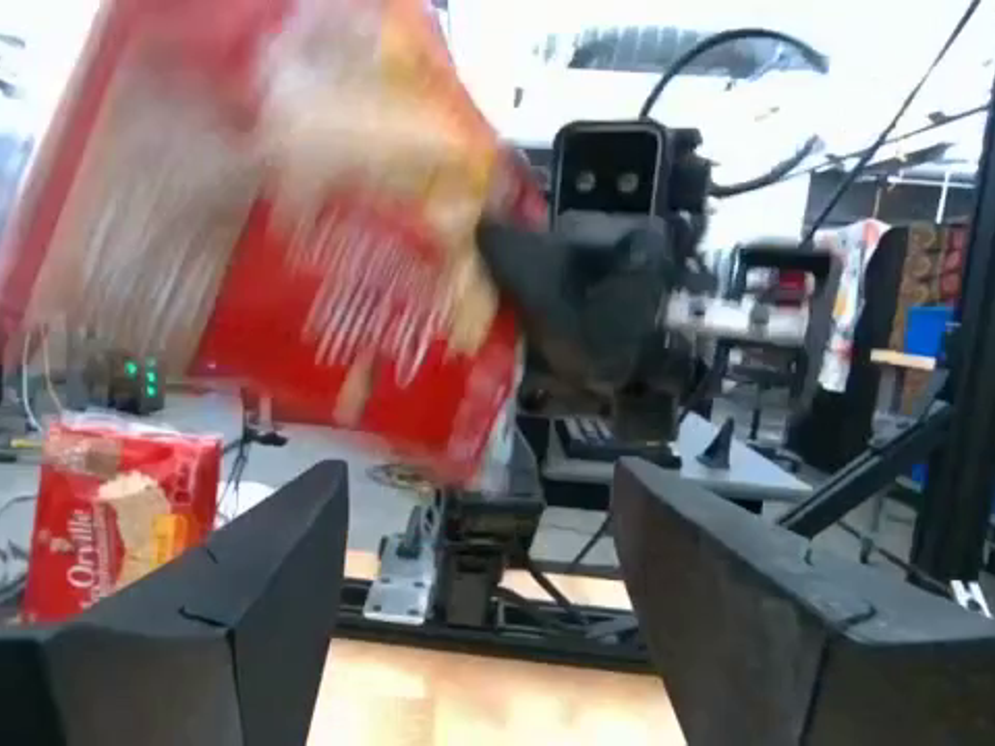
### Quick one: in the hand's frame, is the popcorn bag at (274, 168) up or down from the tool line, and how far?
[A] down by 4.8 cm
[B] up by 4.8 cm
B

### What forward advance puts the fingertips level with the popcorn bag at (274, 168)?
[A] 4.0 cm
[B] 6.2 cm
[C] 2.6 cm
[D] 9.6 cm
B

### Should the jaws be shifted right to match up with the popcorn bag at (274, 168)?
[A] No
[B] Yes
A

